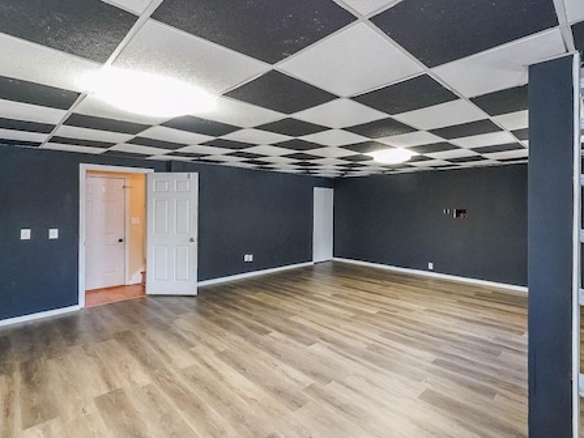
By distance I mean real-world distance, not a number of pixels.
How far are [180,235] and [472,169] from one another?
17.8 ft

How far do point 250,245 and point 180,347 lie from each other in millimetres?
3274

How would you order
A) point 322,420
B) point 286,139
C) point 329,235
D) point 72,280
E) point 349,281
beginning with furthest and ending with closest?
point 329,235
point 349,281
point 72,280
point 286,139
point 322,420

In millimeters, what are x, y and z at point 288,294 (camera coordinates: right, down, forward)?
(-7, 1247, 5324)

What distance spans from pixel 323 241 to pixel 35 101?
6.44 m

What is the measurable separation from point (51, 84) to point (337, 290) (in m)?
4.56

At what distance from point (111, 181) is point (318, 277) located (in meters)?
4.26

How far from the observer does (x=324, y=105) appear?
2331 millimetres

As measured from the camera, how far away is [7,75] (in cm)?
206

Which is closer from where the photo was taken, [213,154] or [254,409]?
[254,409]

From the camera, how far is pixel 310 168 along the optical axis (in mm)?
6147

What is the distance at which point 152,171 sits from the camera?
5.48 meters

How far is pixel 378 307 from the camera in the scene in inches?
179

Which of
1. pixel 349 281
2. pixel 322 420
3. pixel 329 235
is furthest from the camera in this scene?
pixel 329 235

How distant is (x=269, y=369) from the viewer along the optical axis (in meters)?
2.97

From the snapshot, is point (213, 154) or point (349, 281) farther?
point (349, 281)

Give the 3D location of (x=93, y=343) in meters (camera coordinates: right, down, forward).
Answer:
(-2.07, 1.31, 3.74)

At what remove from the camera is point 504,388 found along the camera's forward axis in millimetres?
2423

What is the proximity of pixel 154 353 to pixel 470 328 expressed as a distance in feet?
11.6

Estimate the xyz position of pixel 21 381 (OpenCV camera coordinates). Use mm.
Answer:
(-2204, 1338, 3015)

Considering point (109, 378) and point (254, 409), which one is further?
point (109, 378)

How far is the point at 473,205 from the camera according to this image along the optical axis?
5.64 meters

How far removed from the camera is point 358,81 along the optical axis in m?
1.88
